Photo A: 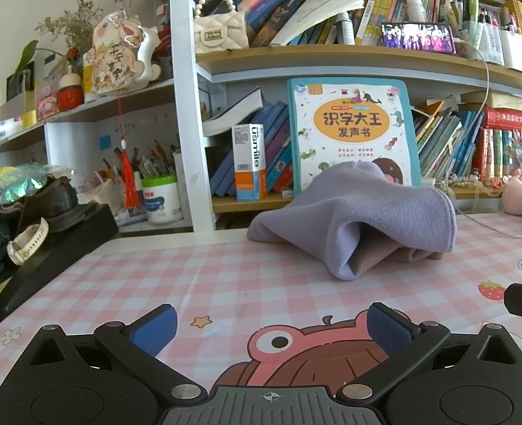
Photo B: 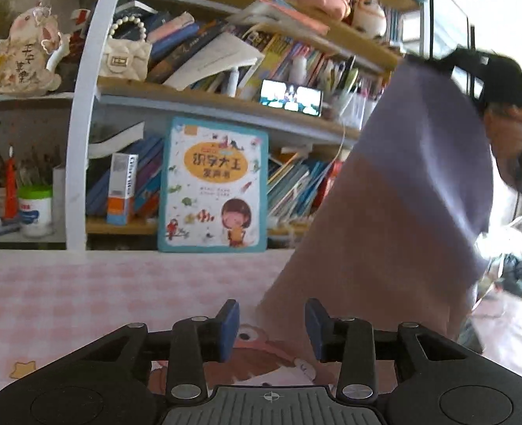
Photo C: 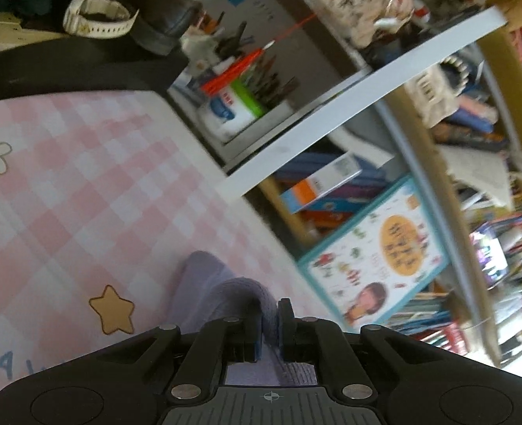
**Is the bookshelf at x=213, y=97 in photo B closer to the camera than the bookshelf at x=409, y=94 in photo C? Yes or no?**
no

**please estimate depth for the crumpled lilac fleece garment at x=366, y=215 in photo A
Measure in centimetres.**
approx. 25.4 cm

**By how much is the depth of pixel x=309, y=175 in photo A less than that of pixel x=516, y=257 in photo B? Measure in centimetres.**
100.8 cm

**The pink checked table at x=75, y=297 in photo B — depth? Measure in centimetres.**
approx. 33.1 cm

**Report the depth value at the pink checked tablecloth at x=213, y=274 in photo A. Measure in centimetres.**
approx. 35.3 cm

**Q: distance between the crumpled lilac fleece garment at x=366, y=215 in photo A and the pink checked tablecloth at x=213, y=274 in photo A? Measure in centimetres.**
approx. 19.8 cm

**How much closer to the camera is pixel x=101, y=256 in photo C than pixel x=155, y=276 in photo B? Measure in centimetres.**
26.8 cm

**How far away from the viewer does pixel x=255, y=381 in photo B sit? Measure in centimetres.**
approx. 24.2 cm

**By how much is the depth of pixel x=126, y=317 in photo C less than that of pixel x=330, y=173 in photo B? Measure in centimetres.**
67.9 cm

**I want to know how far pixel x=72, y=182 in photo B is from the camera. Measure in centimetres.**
approx. 45.8 cm

